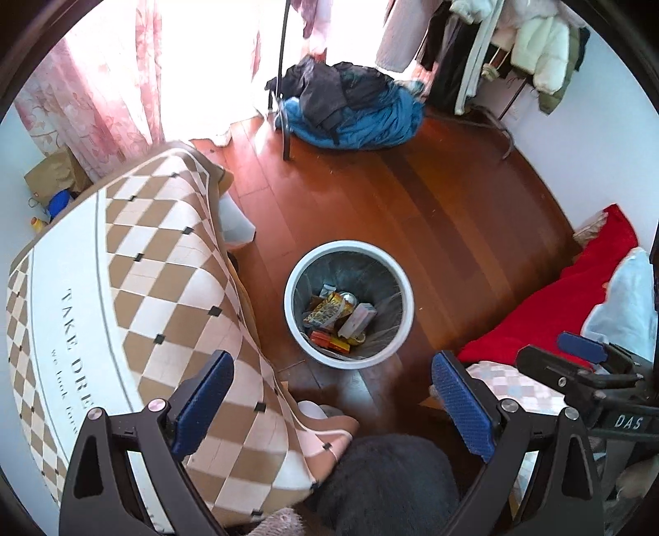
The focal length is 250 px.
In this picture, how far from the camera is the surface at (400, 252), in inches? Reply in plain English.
Measured from the camera, the surface at (400, 252) is 33.0 inches away.
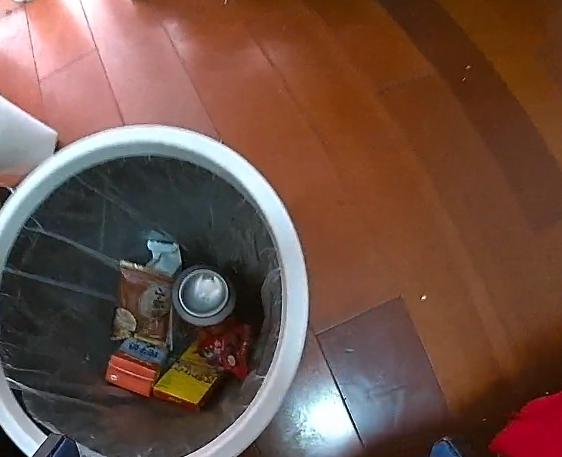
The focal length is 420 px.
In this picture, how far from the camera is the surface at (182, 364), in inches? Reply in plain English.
Measured from the camera, the surface at (182, 364) is 17.4 inches away.
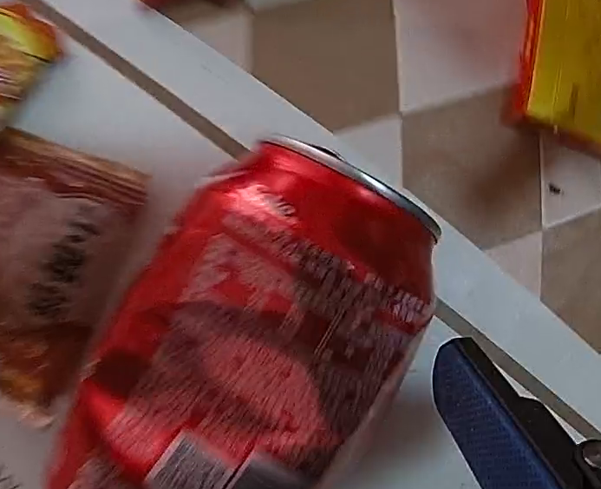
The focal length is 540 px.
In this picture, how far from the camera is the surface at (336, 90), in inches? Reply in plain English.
Measured from the camera, the surface at (336, 90) is 5.3 inches away.
